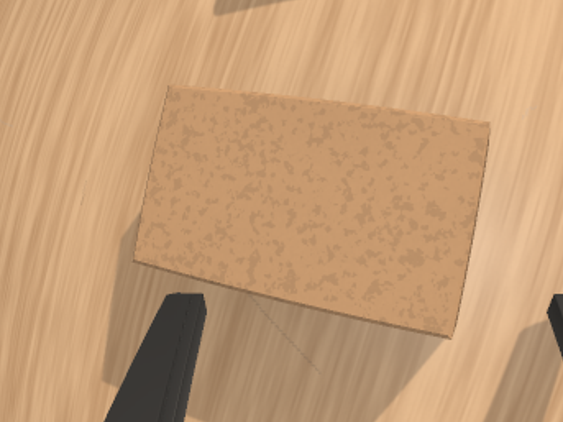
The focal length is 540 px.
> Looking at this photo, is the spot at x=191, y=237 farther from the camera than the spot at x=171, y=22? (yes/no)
No
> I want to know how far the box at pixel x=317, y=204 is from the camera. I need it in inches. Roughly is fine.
4 inches
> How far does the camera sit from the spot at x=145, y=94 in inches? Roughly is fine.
6 inches
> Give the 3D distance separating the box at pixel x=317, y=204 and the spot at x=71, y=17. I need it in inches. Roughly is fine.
4 inches
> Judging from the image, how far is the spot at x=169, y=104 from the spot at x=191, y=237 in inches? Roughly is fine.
1 inch
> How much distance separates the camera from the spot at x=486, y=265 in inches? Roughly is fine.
4 inches
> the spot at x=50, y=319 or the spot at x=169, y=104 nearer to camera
The spot at x=169, y=104
